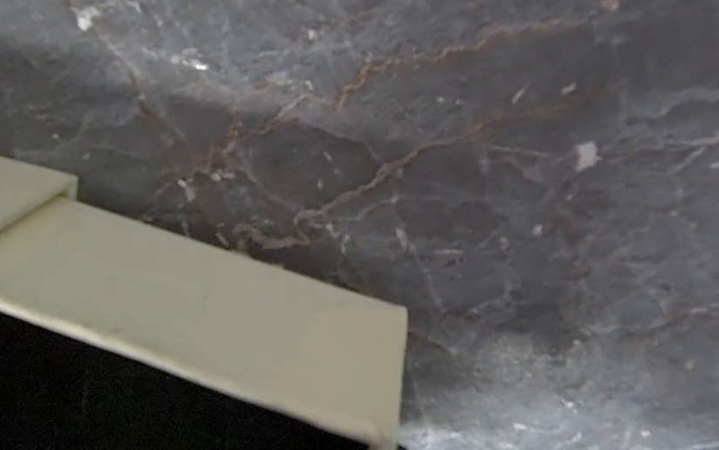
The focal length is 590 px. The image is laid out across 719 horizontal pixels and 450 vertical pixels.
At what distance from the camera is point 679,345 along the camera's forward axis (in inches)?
4.27

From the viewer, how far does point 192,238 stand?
112mm

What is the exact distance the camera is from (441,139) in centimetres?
10.0

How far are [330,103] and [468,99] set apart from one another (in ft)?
0.076

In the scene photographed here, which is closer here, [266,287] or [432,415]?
[266,287]

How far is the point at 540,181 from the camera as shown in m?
0.100

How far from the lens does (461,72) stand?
9.5 cm

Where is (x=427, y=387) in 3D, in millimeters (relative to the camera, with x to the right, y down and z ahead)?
(13, 29, 118)

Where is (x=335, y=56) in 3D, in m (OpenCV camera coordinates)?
(-0.004, -0.027, 0.096)

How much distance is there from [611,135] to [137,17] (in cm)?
8.2

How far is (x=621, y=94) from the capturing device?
94 millimetres

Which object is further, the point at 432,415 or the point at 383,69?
the point at 432,415

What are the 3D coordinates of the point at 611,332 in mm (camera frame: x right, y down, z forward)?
(45, 17, 109)

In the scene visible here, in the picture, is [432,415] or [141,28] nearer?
[141,28]

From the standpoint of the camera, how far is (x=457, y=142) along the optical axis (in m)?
0.100

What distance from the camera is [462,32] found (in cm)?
9.3

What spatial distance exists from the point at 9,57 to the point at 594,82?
10.2 centimetres

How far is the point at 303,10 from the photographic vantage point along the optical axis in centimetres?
9.4

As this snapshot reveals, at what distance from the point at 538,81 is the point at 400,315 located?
0.043 metres

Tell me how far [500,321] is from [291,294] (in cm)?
3.9

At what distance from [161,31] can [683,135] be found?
8.8 cm
